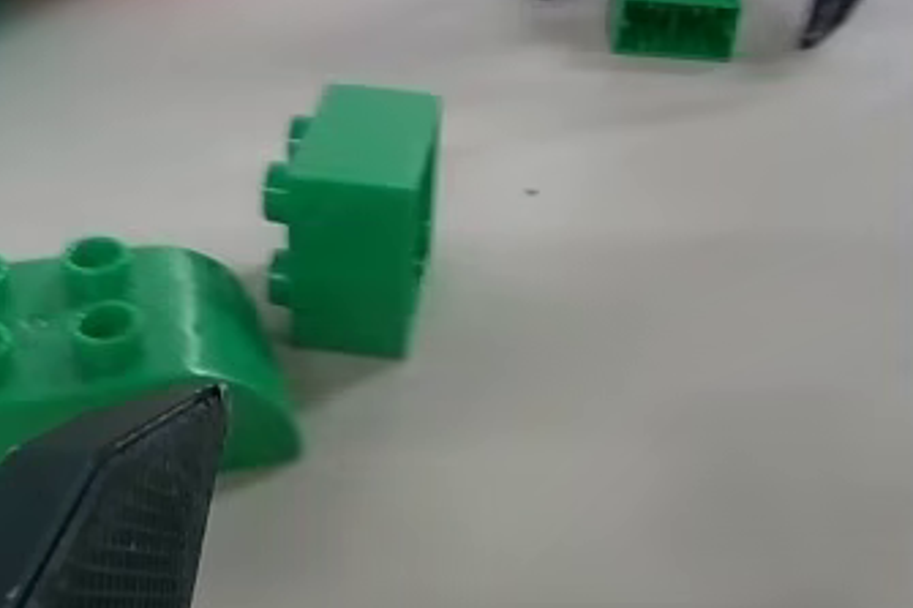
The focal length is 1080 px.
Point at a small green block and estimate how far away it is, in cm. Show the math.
Position in the image: (660, 14)
Endpoints: (608, 10), (738, 21)
Size in pixels = √((738 − 608)² + (21 − 10)²) = 130 px
Actual size ≈ 3.3 cm
Distance from the camera = focal length × actual size ÷ size in pixels = 1080 × 3.3 ÷ 130 = 27.4 cm
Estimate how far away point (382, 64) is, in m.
0.257
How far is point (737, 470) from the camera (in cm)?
15.9
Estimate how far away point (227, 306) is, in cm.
15.6
